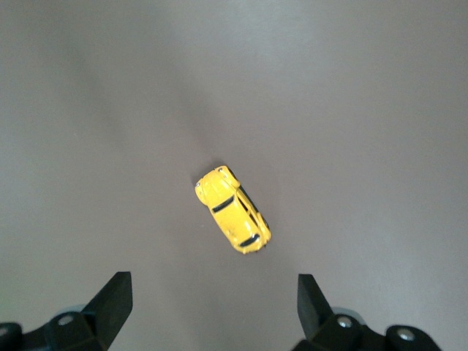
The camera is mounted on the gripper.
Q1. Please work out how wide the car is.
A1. 4.5 cm.

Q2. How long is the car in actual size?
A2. 10.3 cm.

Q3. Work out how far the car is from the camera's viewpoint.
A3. 30.2 cm.

